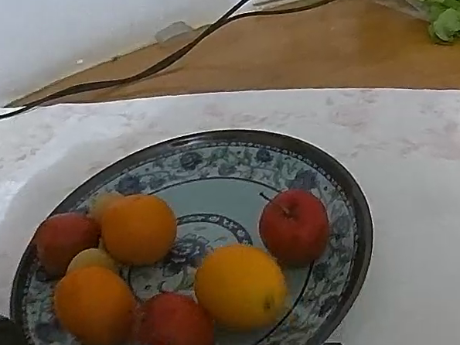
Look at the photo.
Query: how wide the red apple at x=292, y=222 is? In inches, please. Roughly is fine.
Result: Roughly 1 inch.
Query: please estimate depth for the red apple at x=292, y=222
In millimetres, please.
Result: Roughly 192 millimetres from the viewpoint.
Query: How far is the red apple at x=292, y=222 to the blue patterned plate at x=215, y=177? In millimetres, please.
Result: roughly 88 millimetres
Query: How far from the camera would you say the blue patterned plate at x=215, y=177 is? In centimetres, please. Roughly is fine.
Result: 27 centimetres or so.
